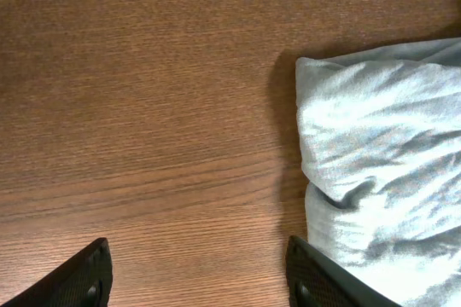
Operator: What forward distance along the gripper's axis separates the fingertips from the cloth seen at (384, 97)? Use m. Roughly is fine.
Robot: Along where the gripper points, the separation between its tips and the cloth seen at (384, 97) is 0.10 m.
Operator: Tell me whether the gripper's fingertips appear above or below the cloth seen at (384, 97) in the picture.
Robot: In the picture, the gripper's fingertips are below the cloth seen at (384, 97).
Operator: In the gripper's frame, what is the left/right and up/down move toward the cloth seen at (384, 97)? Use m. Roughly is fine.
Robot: In the gripper's own frame, pointing the fingers straight at the cloth seen at (384, 97) calls for a shift of 0.12 m to the right and 0.03 m up.
